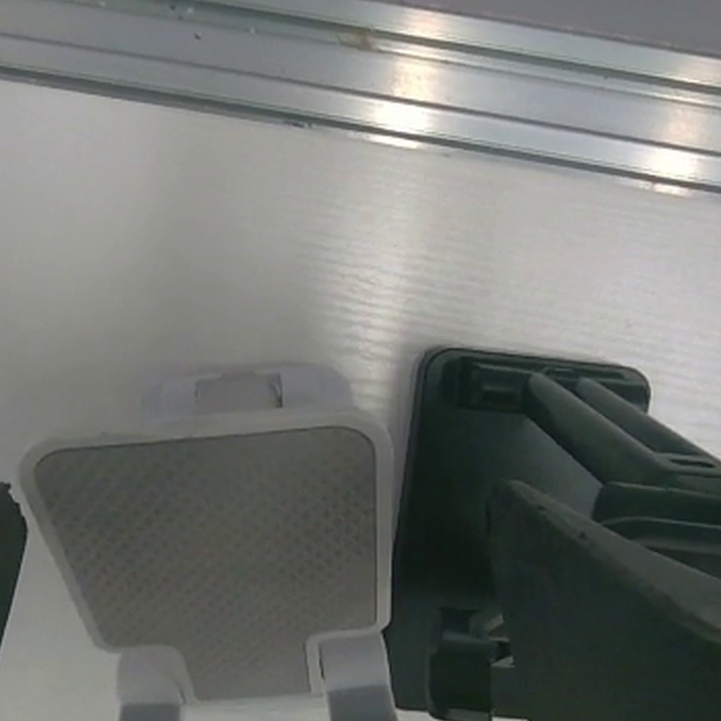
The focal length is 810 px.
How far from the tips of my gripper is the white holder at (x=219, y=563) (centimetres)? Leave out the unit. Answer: 2.0
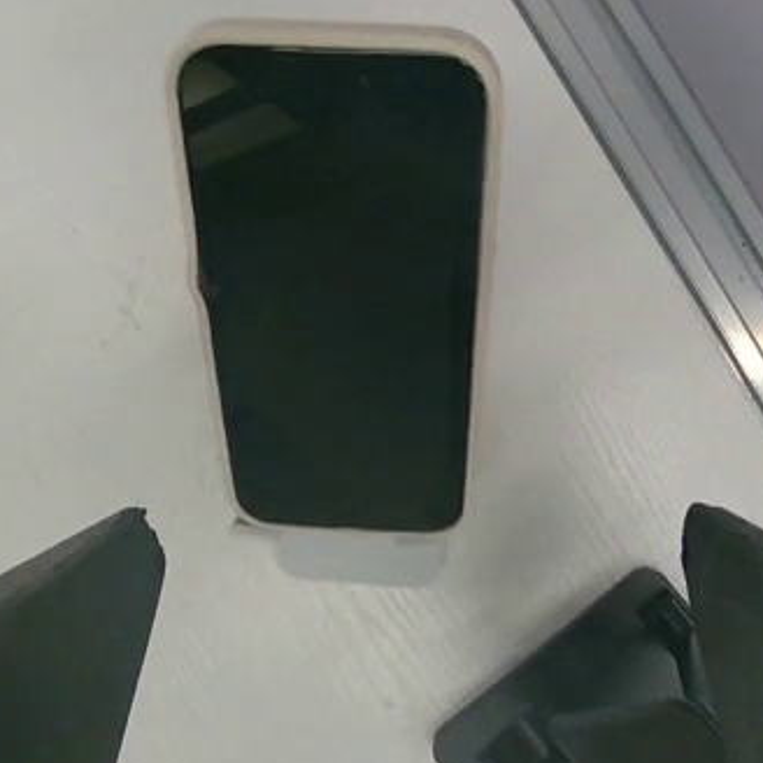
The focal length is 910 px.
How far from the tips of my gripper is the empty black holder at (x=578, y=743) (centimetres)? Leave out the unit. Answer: 15.9
